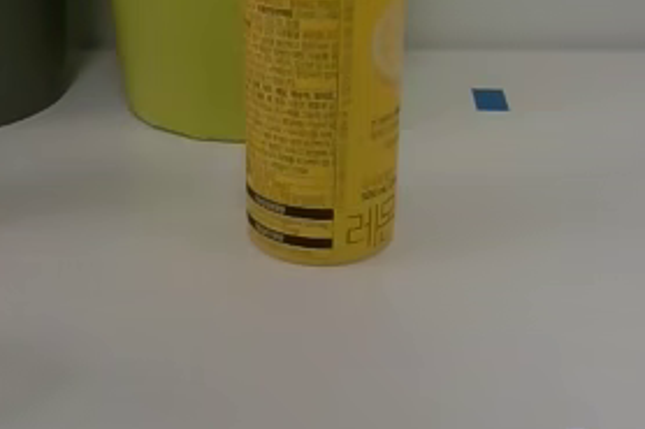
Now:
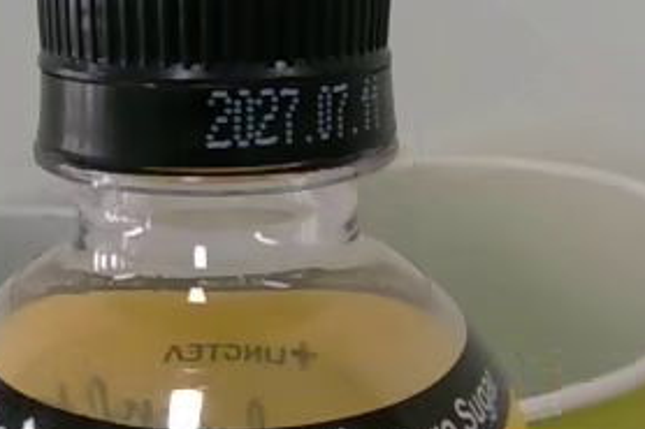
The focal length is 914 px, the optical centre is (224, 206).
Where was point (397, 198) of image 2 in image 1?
out of view
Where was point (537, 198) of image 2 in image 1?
out of view
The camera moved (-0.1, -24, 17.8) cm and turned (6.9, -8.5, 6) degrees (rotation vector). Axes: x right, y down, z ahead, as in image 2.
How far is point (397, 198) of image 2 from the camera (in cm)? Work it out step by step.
In image 1: out of view, so can't triangulate
Estimated depth: about 38.0 cm
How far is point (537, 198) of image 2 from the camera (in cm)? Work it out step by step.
In image 1: out of view, so can't triangulate
Estimated depth: about 35.7 cm
